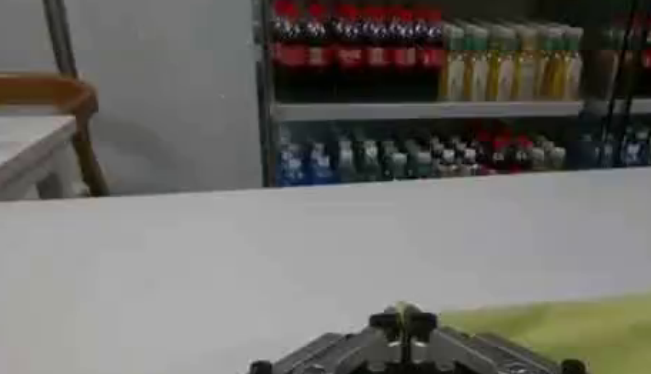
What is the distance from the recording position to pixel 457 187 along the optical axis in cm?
51.6

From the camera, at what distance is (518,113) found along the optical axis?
1268 mm

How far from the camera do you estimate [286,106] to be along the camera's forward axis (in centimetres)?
121.9

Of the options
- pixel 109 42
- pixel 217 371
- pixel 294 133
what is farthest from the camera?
pixel 109 42

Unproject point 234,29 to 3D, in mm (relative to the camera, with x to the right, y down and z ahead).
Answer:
(-301, -532, 1651)

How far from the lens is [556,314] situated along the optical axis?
29.8 cm

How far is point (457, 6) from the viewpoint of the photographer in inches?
59.77

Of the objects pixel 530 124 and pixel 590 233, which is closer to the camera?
pixel 590 233

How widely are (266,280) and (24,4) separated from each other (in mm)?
1653

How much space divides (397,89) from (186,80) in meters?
0.808

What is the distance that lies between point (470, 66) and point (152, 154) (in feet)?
3.853

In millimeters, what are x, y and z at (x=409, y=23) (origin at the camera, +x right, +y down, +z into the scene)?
(215, -416, 1199)

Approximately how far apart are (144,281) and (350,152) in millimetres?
959

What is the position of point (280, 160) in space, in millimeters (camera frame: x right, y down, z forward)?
(-121, -73, 1341)

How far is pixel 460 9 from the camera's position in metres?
1.520

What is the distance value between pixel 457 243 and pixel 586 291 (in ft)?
0.359

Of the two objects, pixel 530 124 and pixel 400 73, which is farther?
pixel 530 124

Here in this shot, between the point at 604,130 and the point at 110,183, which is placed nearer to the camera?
the point at 604,130

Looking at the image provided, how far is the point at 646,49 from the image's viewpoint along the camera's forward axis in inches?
51.13

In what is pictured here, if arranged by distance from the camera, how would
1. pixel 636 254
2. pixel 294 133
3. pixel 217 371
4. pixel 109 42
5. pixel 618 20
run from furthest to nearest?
pixel 109 42 > pixel 294 133 > pixel 618 20 > pixel 636 254 > pixel 217 371

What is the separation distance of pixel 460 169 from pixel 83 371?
1175mm

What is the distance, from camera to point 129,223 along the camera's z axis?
444mm

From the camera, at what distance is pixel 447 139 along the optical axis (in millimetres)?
1450
